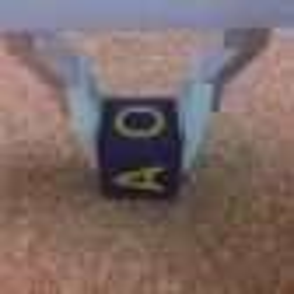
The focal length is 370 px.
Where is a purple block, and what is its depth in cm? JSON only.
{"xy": [141, 141], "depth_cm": 15.5}
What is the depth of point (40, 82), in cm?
22.0
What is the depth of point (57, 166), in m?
0.178
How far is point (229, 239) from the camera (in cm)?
15.5
